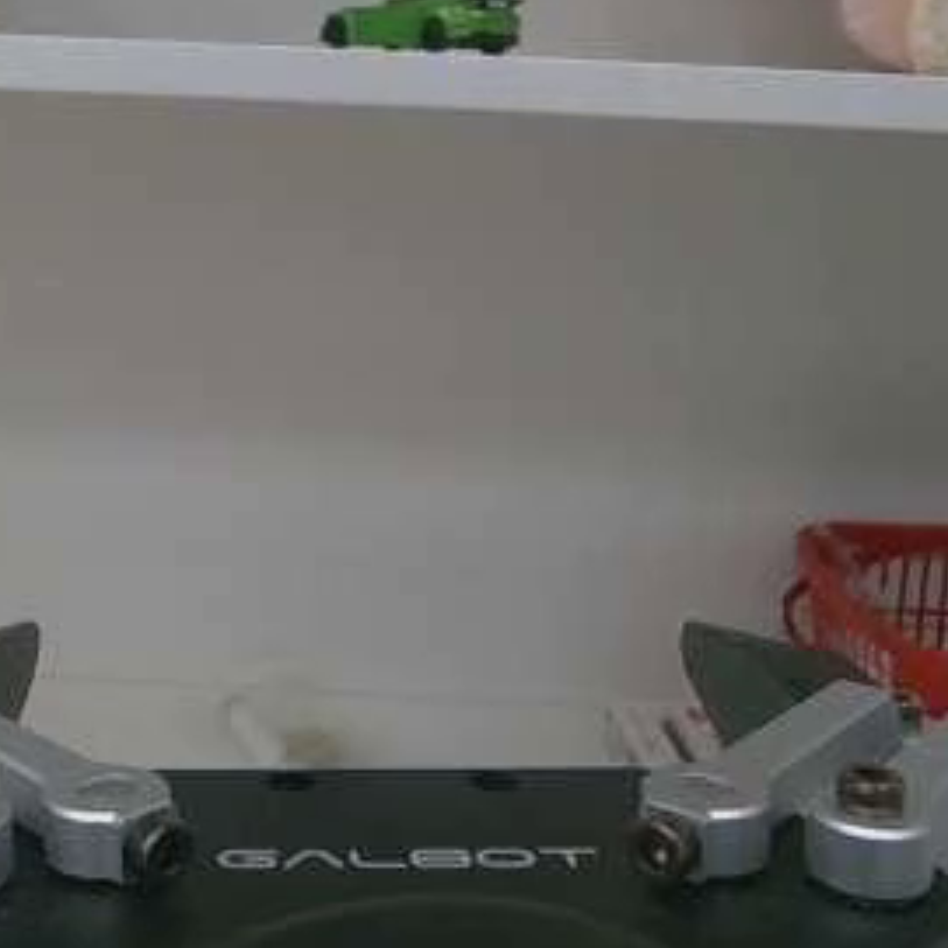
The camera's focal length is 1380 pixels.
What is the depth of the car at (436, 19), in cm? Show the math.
True size ≈ 7.7 cm
Edge pixels: (327, 15), (519, 22)
Apparent size = √((519 - 327)² + (22 - 15)²) = 192 px
Depth = focal length · true size / apparent size = 1380 · 7.7 / 192 = 55.3 cm
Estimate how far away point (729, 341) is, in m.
0.716
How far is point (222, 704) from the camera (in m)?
0.738
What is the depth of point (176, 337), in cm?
72.6
